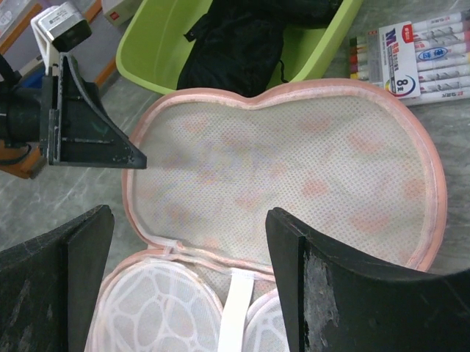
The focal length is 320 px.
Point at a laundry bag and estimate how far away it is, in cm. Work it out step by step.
Pixel: (317, 148)
Endpoints: (128, 215), (445, 215)
Apparent size = 445 - 128 = 317 px
Real size: about 30.2 cm
Depth = focal length * real size / apparent size = 320 * 30.2 / 317 = 30.5 cm
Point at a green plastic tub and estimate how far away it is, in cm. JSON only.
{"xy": [155, 48], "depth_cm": 46.0}
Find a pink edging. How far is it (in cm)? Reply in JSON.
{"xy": [332, 87], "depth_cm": 26.6}
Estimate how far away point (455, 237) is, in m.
0.257
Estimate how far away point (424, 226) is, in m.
0.237
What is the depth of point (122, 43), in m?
0.428
